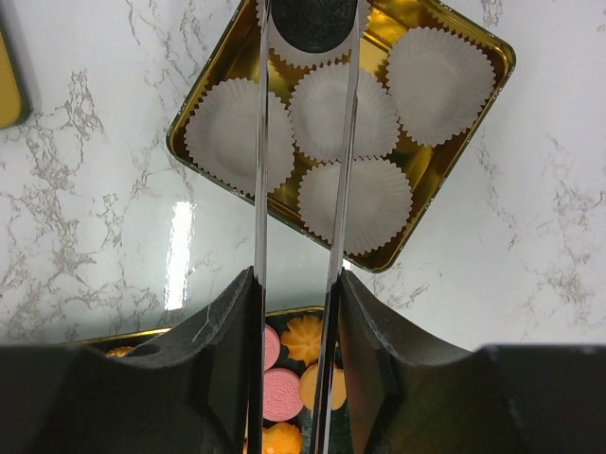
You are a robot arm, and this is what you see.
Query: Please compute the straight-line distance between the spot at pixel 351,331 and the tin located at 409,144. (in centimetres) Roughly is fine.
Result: 19 centimetres
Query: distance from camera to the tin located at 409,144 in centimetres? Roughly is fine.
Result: 26 centimetres
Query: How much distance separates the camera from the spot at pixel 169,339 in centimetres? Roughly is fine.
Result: 8 centimetres
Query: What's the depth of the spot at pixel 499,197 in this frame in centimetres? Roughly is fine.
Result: 29 centimetres
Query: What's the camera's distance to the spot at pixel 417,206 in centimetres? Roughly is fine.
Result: 26 centimetres
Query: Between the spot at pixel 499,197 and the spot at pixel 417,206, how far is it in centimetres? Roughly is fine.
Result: 9 centimetres
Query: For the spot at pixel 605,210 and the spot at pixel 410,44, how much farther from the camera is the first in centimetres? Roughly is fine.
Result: 4 centimetres
